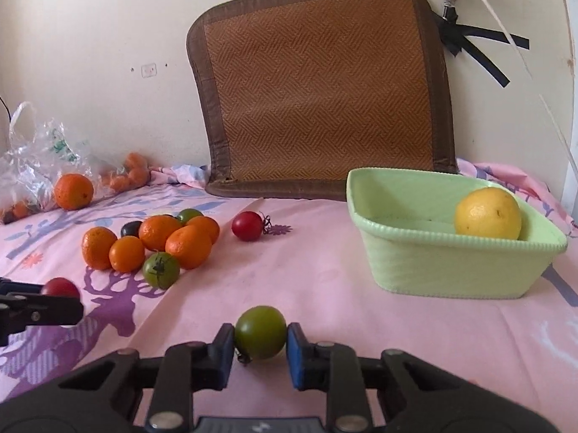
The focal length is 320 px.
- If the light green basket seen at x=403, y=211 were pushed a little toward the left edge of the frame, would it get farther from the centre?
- no
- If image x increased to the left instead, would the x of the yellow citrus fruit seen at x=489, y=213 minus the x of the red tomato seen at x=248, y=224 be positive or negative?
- negative
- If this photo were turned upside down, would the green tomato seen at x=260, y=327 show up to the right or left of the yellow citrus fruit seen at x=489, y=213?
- right
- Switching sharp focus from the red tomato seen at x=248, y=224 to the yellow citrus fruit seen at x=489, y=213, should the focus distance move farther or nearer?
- nearer
